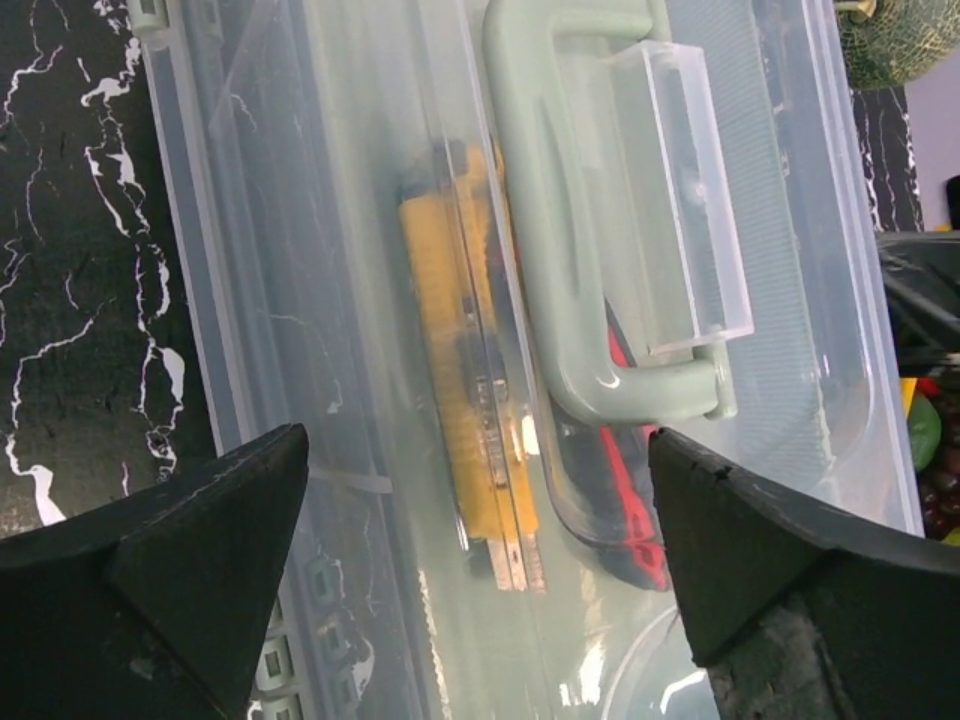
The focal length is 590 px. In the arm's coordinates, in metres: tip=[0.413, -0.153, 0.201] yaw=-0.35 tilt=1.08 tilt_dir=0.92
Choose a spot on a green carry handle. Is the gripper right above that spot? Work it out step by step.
Green carry handle: at (548, 225)
Where the gripper would land: (308, 441)
Gap right in the picture ≈ 0.004 m
Gap up in the picture ≈ 0.048 m
Picture right, in the arm's axes = (cos(yaw), sin(yaw)) = (cos(-0.35), sin(-0.35)) = (0.939, -0.343)
Picture up, in the arm's axes = (-sin(yaw), cos(yaw)) = (0.343, 0.939)
Move = gap right × picture right + gap up × picture up = 0.004 × (0.939, -0.343) + 0.048 × (0.343, 0.939) = (0.020, 0.044) m
New position = tip + move = (0.413, -0.153) + (0.020, 0.044) = (0.433, -0.109) m
Distance to move = √(0.020² + 0.044²) = 0.048 m
Lined up (within 0.02 m)? 0.048 ≥ 0.02, so no
